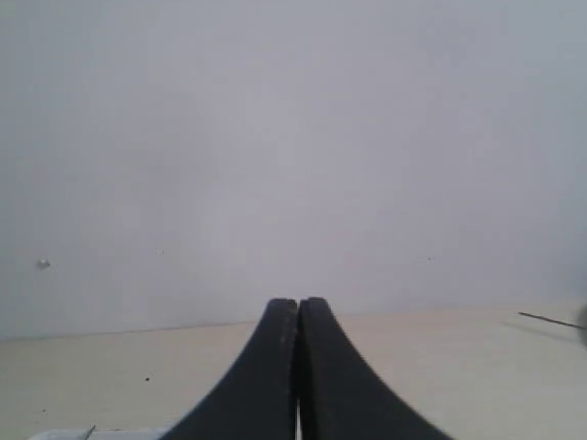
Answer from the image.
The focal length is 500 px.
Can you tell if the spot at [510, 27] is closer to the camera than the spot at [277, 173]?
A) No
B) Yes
B

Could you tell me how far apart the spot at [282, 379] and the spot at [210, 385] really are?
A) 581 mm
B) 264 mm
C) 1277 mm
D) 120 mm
A

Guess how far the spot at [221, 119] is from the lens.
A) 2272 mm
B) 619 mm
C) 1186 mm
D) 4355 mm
B

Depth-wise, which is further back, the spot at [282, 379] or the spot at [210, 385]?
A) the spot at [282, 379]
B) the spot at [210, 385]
B

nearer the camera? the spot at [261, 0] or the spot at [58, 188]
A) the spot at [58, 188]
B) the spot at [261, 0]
B

